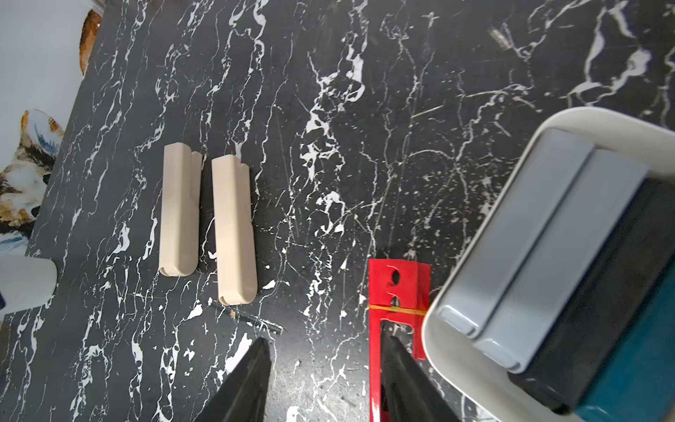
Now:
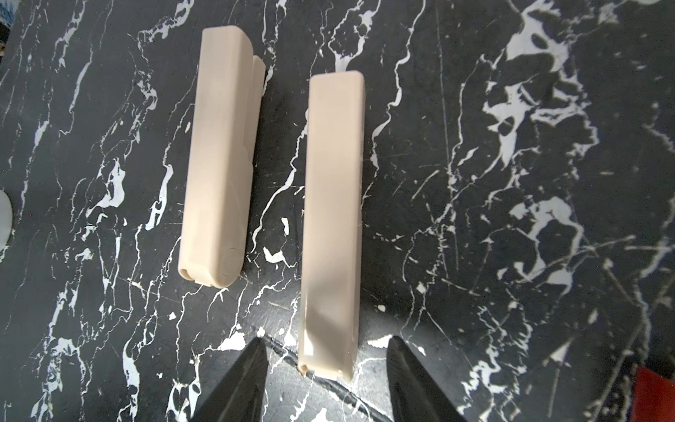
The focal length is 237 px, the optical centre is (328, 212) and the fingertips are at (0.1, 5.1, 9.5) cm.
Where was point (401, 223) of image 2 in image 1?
[271, 220]
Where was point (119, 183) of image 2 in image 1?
[126, 236]
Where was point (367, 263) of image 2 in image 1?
[258, 245]
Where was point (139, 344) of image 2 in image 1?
[141, 332]
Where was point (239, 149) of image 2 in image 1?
[188, 202]
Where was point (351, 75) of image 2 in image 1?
[227, 157]
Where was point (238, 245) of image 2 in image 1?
[193, 252]
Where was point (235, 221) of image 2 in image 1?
[188, 238]
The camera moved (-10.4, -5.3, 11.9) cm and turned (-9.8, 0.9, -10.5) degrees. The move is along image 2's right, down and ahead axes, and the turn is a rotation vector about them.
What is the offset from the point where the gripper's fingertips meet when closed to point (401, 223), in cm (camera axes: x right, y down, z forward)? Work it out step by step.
Match in image 1: (271, 220)
Lens distortion: small
Corrected for the turn = (271, 220) rotated by (9.8, -0.9, 10.5) degrees = (270, 168)
Shift in x = 270 − 401 = -131 px
Pixels from centre = 270 − 328 = -58 px
Depth = (focal length × move right − pixels from centre × move ahead) ÷ shift = (237 × (-10.4) − (-58) × 11.9) ÷ (-131) = (-2464.8 − (-690.2)) ÷ (-131) = -1774.6 ÷ (-131) = 13.5 cm
Right of the camera = (x − centre x) × depth ÷ focal length = (401 − 328) × 13.5 ÷ 237 = 4.2 cm
Down from the camera = (y − centre y) × depth ÷ focal length = (223 − 212) × 13.5 ÷ 237 = 0.6 cm
From the fingertips = (right, down, depth) − fingertips = (4.2, 0.6, 13.5) − (0.1, 5.1, 9.5) = (4.1, -4.5, 4.0) cm
Would the fingertips close on that exact spot? no
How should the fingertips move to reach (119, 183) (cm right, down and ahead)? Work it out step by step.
Match in image 1: (126, 236)
Lens distortion: small, but non-square pixels can throw off triangulation
Depth ≈ 19.9 cm
Right of the camera ≈ -17.7 cm
Down from the camera ≈ -2.3 cm
From the fingertips = (right, down, depth) − fingertips = (-17.7, -2.3, 19.9) − (0.1, 5.1, 9.5) = (-17.8, -7.4, 10.4) cm
Would the fingertips close on that exact spot? no
